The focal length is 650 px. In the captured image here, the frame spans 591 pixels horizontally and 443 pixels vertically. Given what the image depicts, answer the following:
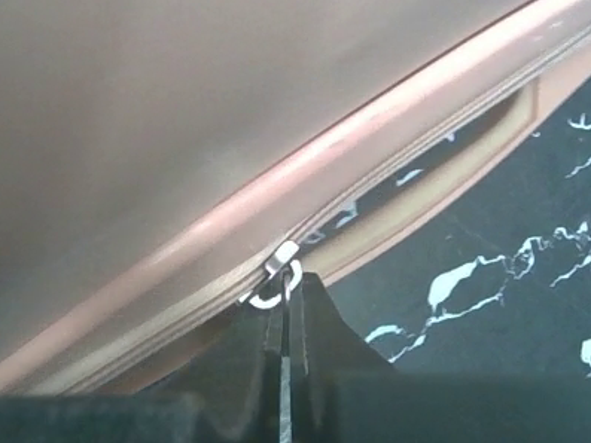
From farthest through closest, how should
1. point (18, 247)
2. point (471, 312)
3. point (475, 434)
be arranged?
1. point (471, 312)
2. point (18, 247)
3. point (475, 434)

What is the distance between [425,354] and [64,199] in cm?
14.7

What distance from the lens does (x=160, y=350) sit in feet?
0.448

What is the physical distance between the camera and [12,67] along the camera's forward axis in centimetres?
18.1

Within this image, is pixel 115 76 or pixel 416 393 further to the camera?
pixel 115 76

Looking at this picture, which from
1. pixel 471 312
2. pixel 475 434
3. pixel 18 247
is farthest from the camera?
pixel 471 312

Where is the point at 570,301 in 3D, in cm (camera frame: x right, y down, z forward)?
(11.6, 3.3, 27.1)

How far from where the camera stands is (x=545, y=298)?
268 millimetres

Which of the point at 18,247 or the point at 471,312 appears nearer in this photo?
the point at 18,247

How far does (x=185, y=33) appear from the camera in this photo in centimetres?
17.7

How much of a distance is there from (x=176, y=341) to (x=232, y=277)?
0.71 inches

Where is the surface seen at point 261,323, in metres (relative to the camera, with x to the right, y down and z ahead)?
(-0.006, 0.017, 0.110)

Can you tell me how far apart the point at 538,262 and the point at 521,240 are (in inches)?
0.46

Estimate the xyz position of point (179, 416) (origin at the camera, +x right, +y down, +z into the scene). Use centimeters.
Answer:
(-0.7, 1.2, 3.9)

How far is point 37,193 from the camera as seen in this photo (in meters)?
0.174

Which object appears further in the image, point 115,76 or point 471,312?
point 471,312

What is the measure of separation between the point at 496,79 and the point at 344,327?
0.078m

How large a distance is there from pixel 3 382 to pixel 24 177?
0.063 metres

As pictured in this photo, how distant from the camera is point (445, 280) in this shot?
0.257 meters

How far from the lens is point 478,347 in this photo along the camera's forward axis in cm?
25.6

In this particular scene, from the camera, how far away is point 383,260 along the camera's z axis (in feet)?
0.819

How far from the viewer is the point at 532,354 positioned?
26.2 cm

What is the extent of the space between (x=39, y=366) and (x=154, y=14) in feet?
0.327
